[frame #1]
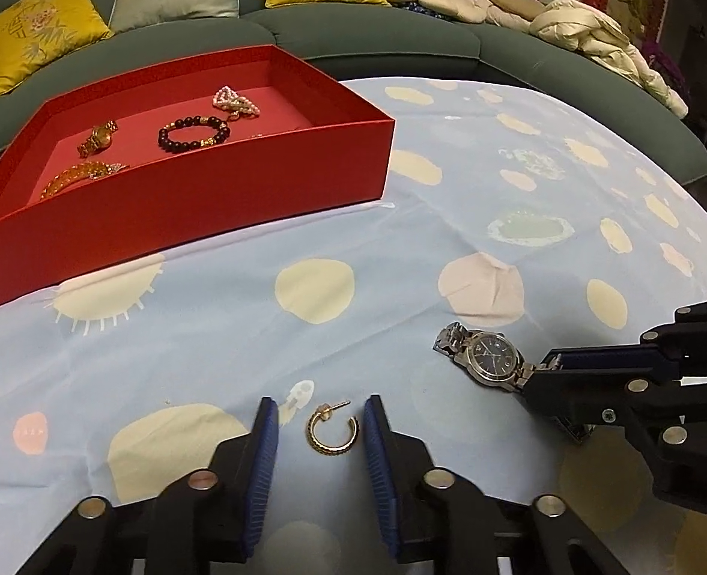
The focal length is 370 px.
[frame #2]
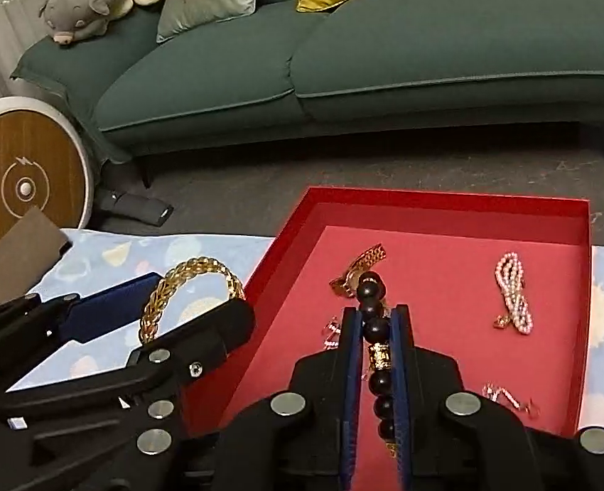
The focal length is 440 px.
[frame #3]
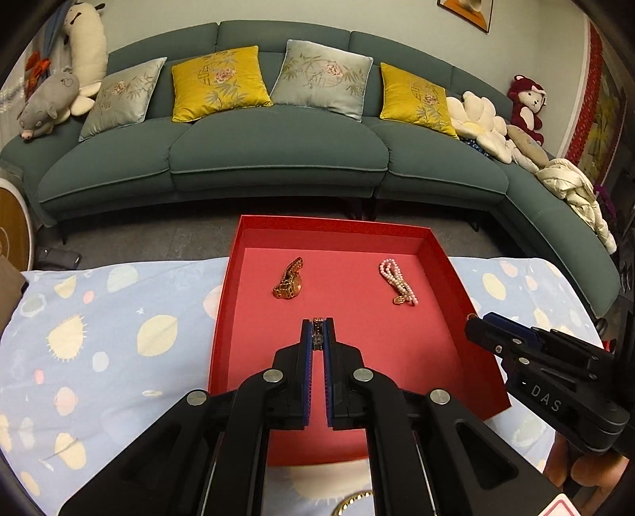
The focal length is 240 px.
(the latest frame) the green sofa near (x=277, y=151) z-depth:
656mm
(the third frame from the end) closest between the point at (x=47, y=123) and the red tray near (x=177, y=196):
the red tray near (x=177, y=196)
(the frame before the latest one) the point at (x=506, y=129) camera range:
1011mm
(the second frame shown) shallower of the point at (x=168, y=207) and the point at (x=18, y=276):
the point at (x=18, y=276)
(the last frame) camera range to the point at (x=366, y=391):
68mm
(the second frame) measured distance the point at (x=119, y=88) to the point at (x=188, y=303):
995mm
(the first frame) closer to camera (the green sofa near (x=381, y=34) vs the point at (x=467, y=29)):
the green sofa near (x=381, y=34)
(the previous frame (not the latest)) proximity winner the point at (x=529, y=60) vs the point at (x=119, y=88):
the point at (x=529, y=60)
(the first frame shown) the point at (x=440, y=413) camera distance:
128mm
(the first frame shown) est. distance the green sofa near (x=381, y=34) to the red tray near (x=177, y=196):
964mm
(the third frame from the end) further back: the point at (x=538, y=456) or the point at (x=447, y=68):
the point at (x=447, y=68)
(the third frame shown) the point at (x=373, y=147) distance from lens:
735mm
